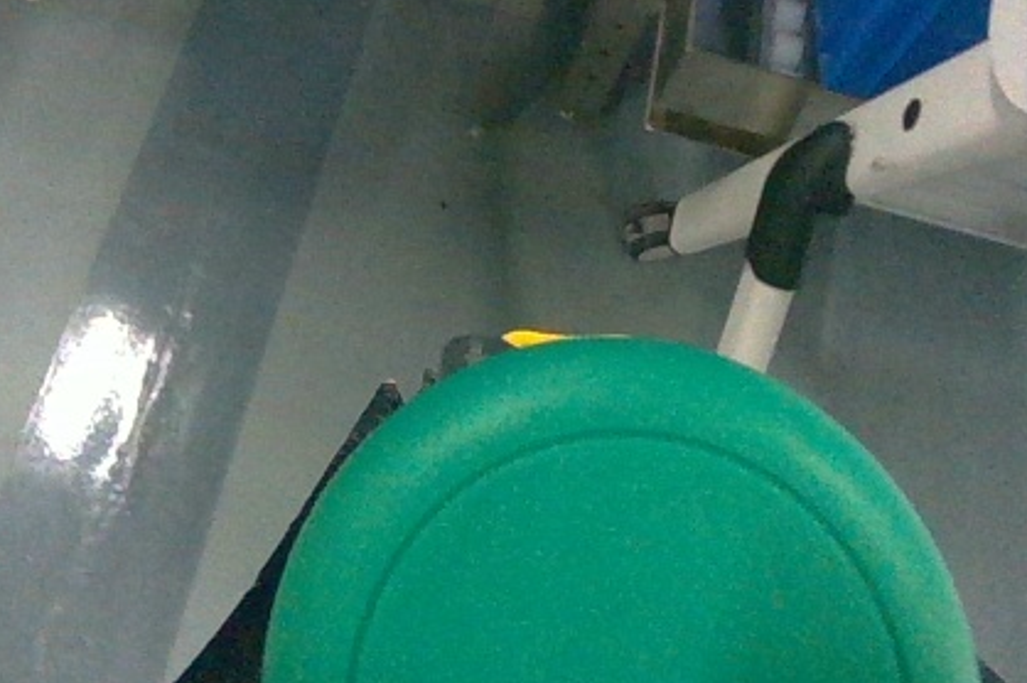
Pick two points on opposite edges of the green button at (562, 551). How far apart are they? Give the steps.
Physical size ≈ 4.1 cm
Edges: (293, 551), (937, 551)
Size in pixels = 937 − 293 = 644 px
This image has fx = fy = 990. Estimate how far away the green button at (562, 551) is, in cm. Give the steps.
Distance from the camera = focal length × physical size ÷ size in pixels = 990 × 4.1 ÷ 644 = 6.3 cm
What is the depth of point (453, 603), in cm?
6.2
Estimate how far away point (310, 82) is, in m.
1.079
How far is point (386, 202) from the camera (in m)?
1.029
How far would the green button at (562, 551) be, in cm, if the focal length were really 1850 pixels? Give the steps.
Distance from the camera = focal length × physical size ÷ size in pixels = 1850 × 4.1 ÷ 644 = 11.8 cm
